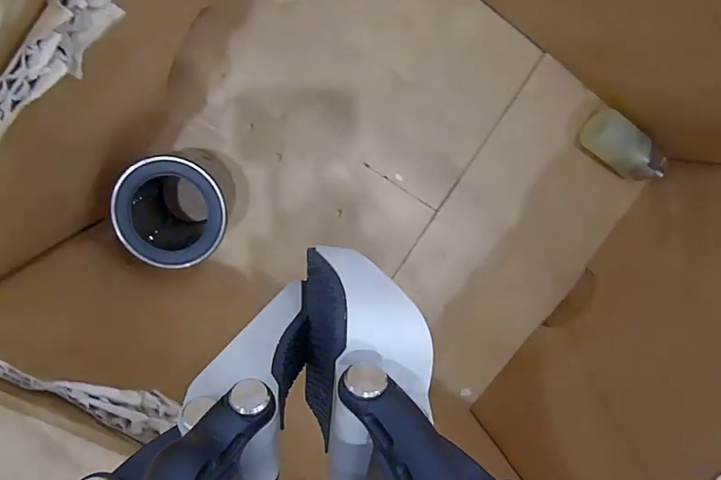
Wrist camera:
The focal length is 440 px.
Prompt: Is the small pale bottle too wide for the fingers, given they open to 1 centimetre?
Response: Yes

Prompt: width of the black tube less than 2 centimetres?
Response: No

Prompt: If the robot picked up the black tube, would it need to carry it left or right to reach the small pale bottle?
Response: Right

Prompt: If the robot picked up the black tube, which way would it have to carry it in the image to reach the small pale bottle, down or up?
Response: Up

